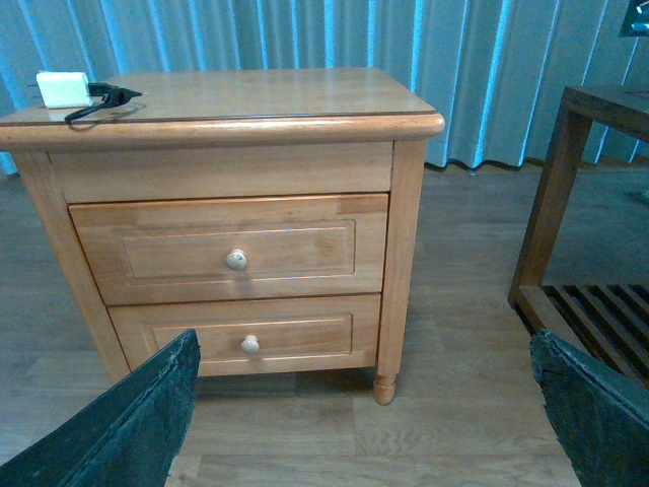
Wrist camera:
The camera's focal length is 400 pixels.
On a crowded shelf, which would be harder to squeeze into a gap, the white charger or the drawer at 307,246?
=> the drawer
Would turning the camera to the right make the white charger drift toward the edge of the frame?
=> yes
